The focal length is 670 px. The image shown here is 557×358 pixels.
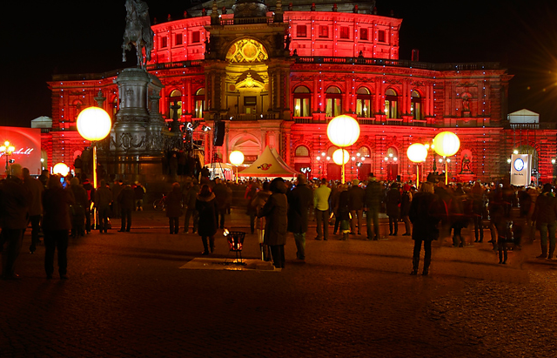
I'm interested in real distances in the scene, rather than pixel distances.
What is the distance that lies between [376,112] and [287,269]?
2020 inches

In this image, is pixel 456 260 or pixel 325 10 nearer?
pixel 456 260

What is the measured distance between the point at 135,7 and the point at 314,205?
796 inches

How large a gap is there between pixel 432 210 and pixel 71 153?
6456 centimetres

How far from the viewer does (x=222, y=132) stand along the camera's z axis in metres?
43.9

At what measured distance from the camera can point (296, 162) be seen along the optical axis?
198 feet

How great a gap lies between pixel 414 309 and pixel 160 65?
59.6m

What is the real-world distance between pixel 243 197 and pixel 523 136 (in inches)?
1746

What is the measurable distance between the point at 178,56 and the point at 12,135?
33311 millimetres

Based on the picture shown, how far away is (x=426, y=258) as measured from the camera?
38.2ft

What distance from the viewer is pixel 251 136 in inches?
2276

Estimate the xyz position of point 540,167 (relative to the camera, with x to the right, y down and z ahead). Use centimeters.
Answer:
(2614, -114, 6612)

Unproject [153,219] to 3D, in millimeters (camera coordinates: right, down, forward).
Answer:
(-4844, 1542, 26092)

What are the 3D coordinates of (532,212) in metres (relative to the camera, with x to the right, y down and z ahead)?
(5.48, 0.73, 14.33)

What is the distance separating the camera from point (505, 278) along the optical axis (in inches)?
453

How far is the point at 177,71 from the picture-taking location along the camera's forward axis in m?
63.7

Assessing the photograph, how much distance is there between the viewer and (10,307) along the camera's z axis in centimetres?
864

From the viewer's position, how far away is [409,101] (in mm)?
63582

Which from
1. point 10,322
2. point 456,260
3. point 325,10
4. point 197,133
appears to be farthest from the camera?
point 325,10

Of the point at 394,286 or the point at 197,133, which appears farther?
the point at 197,133

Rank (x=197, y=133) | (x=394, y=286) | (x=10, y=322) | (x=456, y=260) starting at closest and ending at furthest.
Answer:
(x=10, y=322), (x=394, y=286), (x=456, y=260), (x=197, y=133)

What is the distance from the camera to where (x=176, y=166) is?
30.6 m

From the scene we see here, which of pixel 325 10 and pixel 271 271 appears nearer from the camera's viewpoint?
pixel 271 271
